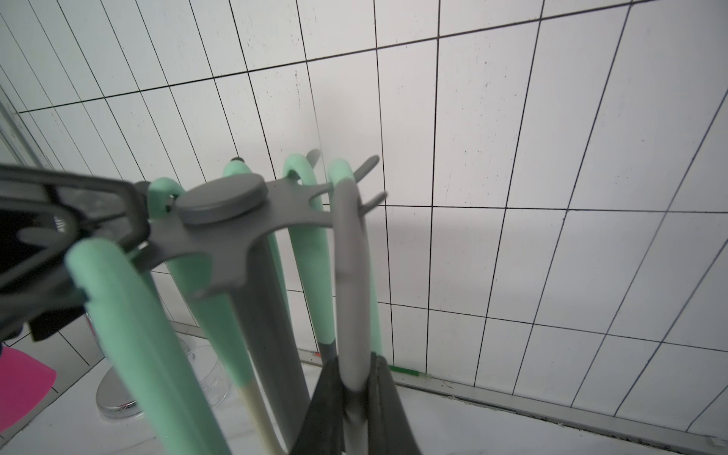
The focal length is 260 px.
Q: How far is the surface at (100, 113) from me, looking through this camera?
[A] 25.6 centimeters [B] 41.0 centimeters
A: [B] 41.0 centimeters
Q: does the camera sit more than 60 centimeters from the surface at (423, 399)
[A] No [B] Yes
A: [A] No
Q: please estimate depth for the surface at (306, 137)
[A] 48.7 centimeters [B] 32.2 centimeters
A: [B] 32.2 centimeters
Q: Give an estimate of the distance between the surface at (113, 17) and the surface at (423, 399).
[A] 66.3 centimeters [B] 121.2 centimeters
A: [A] 66.3 centimeters
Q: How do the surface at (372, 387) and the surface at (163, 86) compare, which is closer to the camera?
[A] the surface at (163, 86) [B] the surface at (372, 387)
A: [B] the surface at (372, 387)
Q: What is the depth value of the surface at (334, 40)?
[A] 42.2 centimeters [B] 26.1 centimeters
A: [B] 26.1 centimeters
